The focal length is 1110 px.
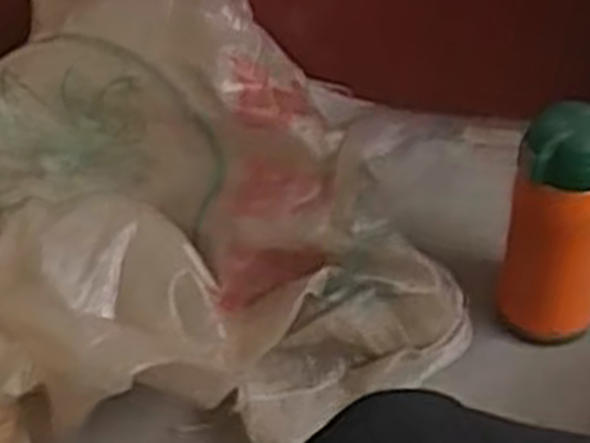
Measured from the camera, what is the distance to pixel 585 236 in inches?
31.71

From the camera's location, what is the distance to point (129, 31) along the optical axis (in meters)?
0.961

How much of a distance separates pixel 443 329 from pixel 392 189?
0.228 m

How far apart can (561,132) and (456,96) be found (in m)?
0.336

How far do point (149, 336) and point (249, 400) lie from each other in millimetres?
122

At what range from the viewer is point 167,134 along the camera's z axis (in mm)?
933

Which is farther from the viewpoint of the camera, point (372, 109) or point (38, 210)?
point (372, 109)

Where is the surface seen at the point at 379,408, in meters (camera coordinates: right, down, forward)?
(0.036, 0.080, 0.473)

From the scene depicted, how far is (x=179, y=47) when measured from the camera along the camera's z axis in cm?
93.5

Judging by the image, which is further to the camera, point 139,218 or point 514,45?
point 514,45

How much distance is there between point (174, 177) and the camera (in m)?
0.936

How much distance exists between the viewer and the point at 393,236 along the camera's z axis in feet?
2.828

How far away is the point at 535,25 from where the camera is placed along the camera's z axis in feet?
3.350

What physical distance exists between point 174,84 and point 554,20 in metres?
0.358

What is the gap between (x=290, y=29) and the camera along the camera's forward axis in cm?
108.4

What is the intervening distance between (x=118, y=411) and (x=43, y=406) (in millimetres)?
98

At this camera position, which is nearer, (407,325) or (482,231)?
(407,325)

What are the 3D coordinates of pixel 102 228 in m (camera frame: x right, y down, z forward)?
(-0.136, 0.005, 0.803)

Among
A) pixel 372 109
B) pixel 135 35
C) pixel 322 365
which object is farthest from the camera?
pixel 372 109

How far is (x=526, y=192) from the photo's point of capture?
0.796 meters

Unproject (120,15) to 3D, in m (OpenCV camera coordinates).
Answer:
(-0.152, -0.179, 0.980)

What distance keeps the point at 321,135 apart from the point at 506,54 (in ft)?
0.789

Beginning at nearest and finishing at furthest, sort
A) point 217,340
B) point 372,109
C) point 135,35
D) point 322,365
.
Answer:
point 217,340
point 322,365
point 135,35
point 372,109
